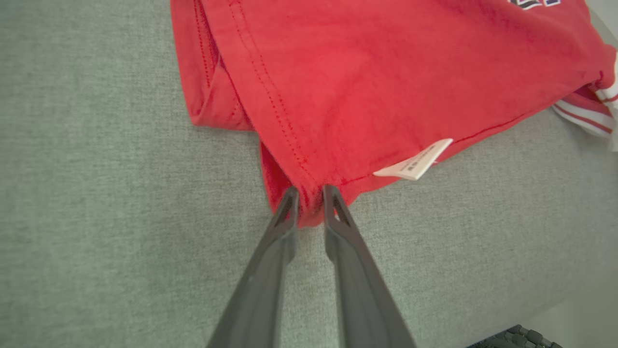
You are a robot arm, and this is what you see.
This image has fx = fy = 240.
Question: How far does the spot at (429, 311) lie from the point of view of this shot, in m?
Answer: That's 0.13 m.

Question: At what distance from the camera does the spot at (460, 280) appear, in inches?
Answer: Looks like 5 in.

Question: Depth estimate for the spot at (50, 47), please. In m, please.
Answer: Maybe 0.10 m.

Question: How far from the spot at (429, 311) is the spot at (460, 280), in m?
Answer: Best guess: 0.03 m.

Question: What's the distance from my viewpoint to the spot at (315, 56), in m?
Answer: Its depth is about 0.13 m.

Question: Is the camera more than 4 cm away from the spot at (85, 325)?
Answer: Yes

